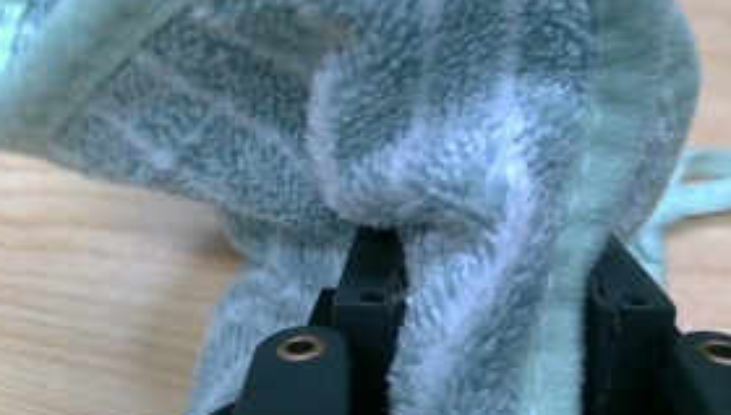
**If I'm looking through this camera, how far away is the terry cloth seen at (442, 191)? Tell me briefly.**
Looks like 7.9 cm.

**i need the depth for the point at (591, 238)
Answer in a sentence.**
It's 8.1 cm away.

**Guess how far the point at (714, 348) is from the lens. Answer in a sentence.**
It's about 6.7 cm away.

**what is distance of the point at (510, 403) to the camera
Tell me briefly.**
Maybe 7.3 cm.

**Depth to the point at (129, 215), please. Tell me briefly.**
16.0 cm.

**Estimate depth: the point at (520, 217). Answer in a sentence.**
That's 7.6 cm.

